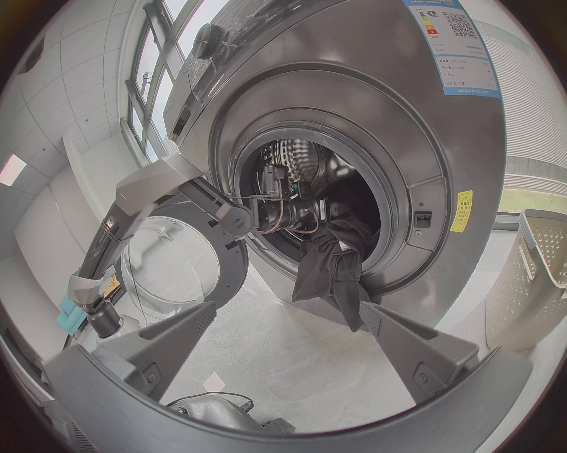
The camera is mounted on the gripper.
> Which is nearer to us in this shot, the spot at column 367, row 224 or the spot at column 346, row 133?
the spot at column 346, row 133
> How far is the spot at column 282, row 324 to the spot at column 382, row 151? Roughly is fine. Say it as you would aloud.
sixty-six centimetres
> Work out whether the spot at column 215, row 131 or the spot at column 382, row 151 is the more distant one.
the spot at column 215, row 131
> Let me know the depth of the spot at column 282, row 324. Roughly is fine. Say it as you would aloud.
fifty-seven centimetres
